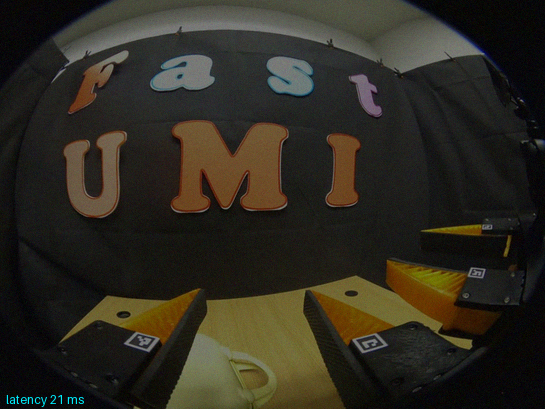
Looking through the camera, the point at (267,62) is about 59.8 cm away.
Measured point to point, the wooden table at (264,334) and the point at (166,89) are 96.5 cm apart.
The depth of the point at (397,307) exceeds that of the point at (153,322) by 46.9 cm.
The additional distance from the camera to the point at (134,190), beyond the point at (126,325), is 45.0 cm.
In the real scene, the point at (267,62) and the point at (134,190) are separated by 73.1 cm, point to point.
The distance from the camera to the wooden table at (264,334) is 48.4 cm.
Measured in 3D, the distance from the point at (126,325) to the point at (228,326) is 58.9 cm.
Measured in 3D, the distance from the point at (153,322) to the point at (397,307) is 81.1 cm.
